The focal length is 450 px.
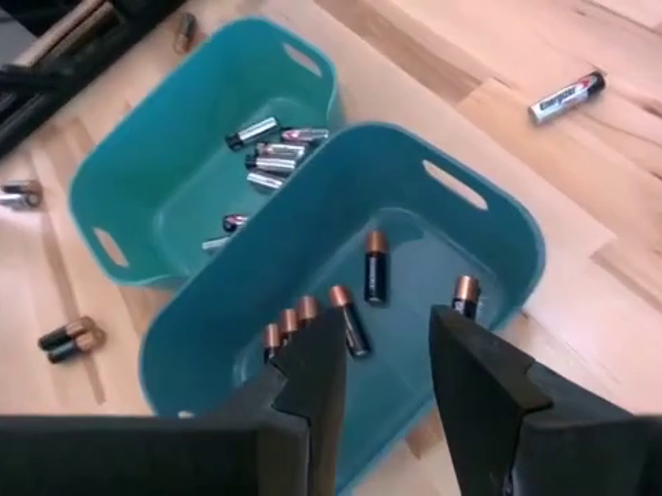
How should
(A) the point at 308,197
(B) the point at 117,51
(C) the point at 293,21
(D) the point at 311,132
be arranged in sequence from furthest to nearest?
(B) the point at 117,51, (C) the point at 293,21, (D) the point at 311,132, (A) the point at 308,197

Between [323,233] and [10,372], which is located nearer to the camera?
[323,233]

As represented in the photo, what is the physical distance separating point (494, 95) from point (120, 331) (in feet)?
1.150

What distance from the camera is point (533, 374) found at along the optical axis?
0.228 ft

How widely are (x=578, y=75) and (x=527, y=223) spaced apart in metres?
0.179

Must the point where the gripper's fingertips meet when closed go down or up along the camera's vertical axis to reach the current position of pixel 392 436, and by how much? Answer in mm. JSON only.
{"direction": "down", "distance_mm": 89}

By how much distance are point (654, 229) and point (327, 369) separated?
0.861 ft

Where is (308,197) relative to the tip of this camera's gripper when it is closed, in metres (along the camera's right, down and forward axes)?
(-0.027, -0.051, 0.169)

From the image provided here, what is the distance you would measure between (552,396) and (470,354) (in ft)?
0.052

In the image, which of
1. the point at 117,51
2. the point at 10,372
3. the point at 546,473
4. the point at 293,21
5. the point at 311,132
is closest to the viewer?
the point at 546,473

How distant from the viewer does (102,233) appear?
0.363m

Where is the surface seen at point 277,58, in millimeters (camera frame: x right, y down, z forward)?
(-43, -153, 364)

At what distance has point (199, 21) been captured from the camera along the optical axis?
0.523m

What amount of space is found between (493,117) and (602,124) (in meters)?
0.071

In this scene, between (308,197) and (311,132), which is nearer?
(308,197)

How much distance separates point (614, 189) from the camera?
273 mm

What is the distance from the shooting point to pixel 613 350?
0.239m

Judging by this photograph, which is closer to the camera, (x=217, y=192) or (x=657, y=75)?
(x=657, y=75)

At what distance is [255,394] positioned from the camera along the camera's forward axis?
6.6 centimetres

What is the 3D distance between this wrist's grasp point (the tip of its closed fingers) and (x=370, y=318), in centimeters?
18.7

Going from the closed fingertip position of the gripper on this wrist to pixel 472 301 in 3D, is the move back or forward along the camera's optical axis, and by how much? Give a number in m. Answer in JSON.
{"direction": "forward", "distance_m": 0.157}

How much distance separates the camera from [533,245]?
8.00 inches

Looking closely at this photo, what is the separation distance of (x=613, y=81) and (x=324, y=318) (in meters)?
0.310

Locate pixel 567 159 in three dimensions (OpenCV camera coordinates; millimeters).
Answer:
(156, -59, 292)

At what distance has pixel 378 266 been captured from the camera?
29.6 cm

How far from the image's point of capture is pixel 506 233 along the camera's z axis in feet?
0.752

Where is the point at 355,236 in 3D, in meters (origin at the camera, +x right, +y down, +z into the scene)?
(0.017, -0.008, 0.315)
